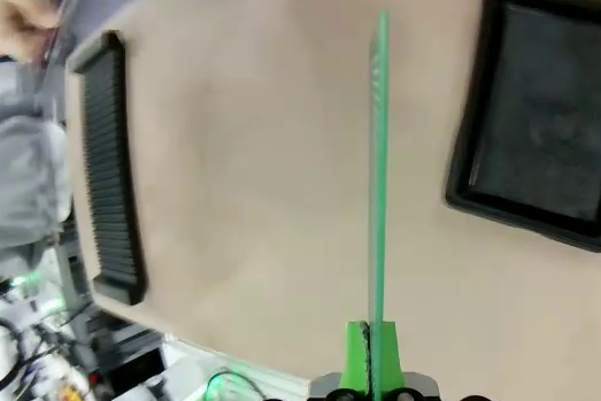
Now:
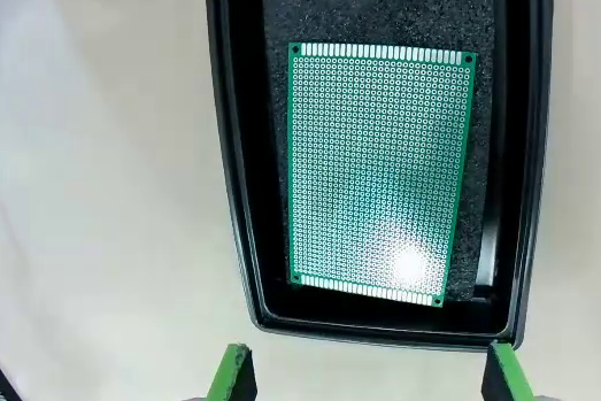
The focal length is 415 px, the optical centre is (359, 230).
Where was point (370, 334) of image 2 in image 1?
[517, 220]
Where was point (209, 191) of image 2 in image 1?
[438, 114]
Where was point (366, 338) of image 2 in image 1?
[513, 222]
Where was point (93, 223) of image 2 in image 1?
[335, 117]
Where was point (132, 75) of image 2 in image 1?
[408, 31]
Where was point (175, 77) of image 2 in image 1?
[438, 41]
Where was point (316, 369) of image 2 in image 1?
[461, 257]
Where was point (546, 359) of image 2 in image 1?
out of view
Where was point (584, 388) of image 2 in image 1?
out of view
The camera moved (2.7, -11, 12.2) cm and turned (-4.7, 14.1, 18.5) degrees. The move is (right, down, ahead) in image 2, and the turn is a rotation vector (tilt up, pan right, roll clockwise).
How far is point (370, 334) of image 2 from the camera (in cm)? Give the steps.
Match in image 1: (517, 220)
Lens distortion: too large to triangulate
Depth by eye ≈ 19.9 cm
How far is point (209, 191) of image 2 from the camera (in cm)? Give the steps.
Match in image 1: (438, 114)
Lens distortion: too large to triangulate
Depth by eye ≈ 21.7 cm
